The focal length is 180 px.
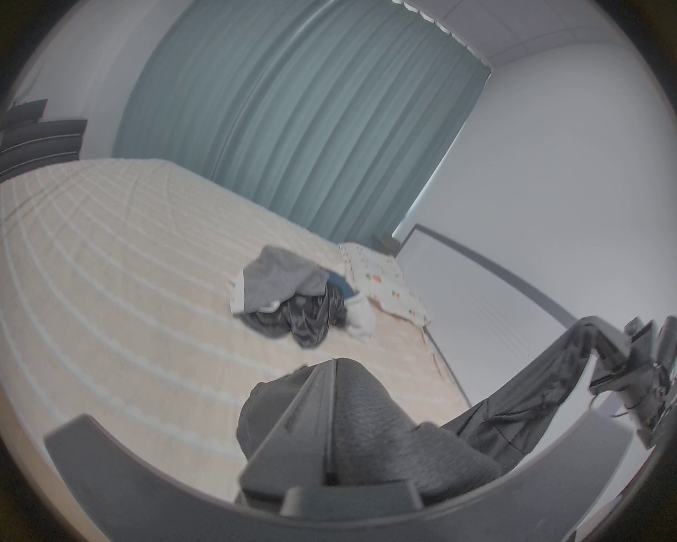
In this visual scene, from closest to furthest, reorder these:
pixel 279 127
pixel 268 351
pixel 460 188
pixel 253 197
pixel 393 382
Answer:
1. pixel 268 351
2. pixel 393 382
3. pixel 460 188
4. pixel 279 127
5. pixel 253 197

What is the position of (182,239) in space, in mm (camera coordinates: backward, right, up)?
(-455, -480, 98)

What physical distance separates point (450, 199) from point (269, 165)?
4.702 ft

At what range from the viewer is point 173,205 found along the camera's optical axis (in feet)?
1.842

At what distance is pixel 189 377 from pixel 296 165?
1568 mm

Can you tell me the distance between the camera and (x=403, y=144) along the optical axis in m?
1.348

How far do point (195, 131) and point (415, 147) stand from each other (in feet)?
6.520

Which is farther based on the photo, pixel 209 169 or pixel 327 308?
pixel 209 169

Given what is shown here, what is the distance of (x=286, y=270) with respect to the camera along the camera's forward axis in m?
0.461

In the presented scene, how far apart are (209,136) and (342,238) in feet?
5.147

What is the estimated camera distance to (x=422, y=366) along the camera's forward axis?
0.579m

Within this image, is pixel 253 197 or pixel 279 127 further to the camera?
pixel 253 197

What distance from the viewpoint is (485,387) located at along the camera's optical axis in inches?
17.24

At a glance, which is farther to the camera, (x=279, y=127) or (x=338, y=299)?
(x=279, y=127)

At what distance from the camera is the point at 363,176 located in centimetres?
145.8

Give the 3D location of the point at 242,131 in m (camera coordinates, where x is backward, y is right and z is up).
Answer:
(-1.204, -0.801, 1.178)

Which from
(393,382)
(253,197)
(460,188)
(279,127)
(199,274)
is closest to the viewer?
(199,274)

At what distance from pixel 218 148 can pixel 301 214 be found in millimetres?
982

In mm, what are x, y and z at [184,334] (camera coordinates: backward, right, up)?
(-263, -278, -116)

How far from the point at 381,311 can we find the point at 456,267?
1.439 ft

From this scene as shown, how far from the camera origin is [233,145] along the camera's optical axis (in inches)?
49.17

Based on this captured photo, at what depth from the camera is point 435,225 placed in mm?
1135

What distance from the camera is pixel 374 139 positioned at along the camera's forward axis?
131.8 cm
